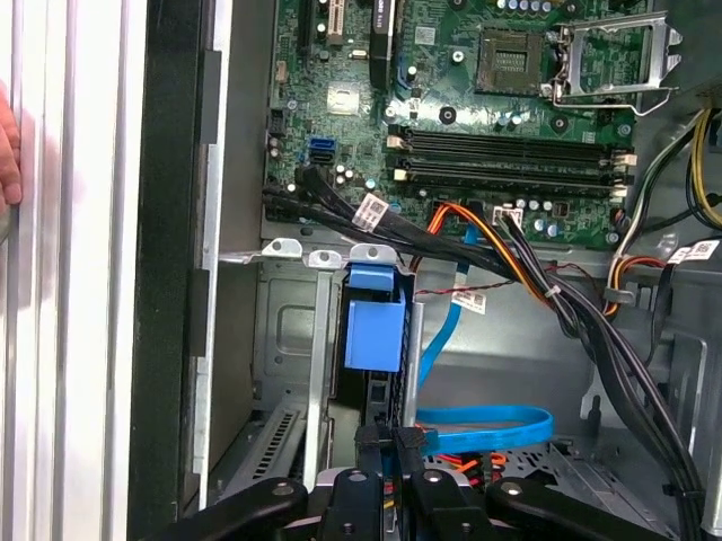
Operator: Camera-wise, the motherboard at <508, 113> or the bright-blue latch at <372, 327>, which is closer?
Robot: The bright-blue latch.
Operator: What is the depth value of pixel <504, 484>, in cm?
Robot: Roughly 10.9 cm.
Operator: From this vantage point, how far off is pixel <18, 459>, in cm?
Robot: Roughly 34.7 cm.
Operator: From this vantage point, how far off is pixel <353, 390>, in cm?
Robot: Roughly 17.7 cm.
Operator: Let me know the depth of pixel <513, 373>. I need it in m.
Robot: Roughly 0.329 m.
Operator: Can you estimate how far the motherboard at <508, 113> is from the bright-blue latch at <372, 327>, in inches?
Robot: Roughly 8.1 in.
